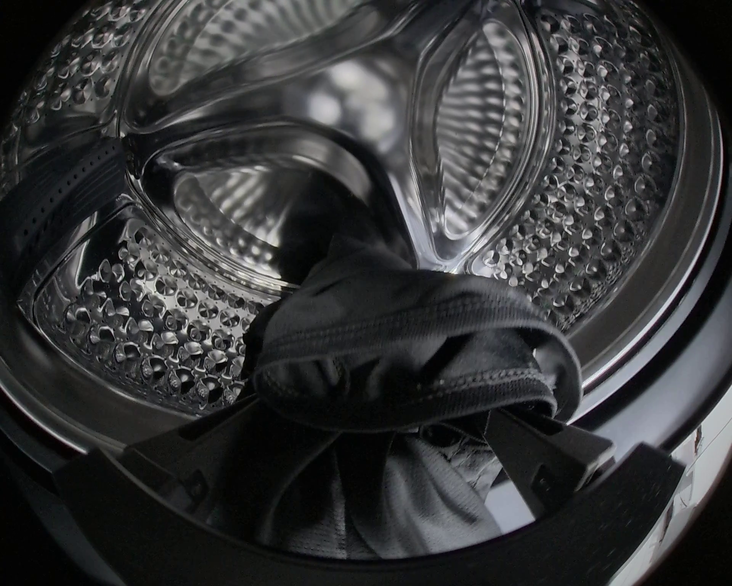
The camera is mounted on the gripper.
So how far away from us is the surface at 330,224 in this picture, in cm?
About 22.9 centimeters

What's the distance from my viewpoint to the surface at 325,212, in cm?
About 21.4 centimeters

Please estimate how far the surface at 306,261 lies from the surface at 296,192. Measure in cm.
About 10.0 centimeters

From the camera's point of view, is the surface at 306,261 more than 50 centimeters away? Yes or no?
No

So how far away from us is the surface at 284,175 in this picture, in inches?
About 6.7 inches

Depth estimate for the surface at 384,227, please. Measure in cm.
About 22.9 centimeters

